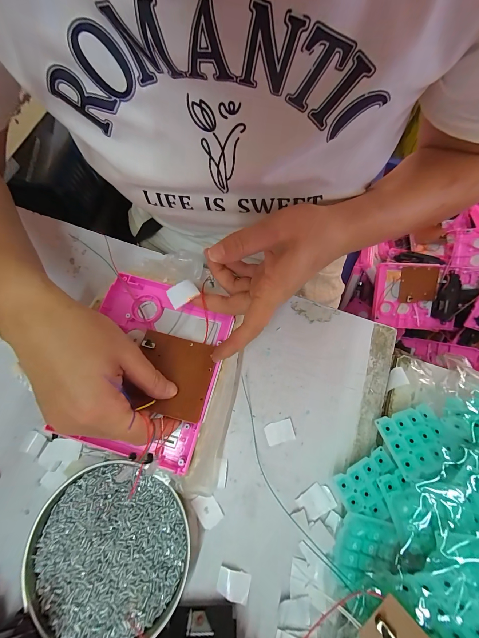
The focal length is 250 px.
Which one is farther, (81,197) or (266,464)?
(81,197)

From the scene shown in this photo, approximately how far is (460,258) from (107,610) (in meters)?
0.762

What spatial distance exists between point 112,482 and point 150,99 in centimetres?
31.6

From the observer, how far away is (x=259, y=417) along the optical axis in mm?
268

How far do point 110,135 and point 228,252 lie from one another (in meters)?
0.125

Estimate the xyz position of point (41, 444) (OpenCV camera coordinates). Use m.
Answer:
(-0.200, 0.127, 0.257)

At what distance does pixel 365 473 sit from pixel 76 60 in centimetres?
38.0

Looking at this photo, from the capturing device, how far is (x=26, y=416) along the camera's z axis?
27.2cm

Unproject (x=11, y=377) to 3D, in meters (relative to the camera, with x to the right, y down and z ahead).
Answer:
(-0.257, 0.066, 0.286)

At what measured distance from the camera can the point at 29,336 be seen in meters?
0.168

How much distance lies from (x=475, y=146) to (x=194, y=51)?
0.272 metres

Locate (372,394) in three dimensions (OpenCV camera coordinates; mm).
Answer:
(144, 82, 275)

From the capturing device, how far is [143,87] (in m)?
0.173

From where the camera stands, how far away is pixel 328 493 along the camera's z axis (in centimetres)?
24.5

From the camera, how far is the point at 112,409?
0.167 m

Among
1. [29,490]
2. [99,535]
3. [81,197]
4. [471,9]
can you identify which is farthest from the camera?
[81,197]

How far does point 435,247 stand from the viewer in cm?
62.7

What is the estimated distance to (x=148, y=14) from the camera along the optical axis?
14.1cm

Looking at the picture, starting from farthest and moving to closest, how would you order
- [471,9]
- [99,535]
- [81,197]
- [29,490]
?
[81,197] > [29,490] > [99,535] > [471,9]

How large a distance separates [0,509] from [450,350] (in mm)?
728

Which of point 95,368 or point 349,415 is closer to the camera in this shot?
point 95,368

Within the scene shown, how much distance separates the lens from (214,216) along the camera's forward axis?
24.1cm
